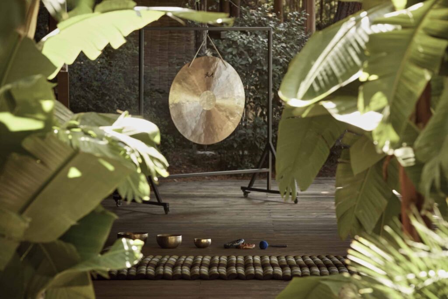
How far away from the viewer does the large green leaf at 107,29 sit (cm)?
I'd estimate 426.2 centimeters.

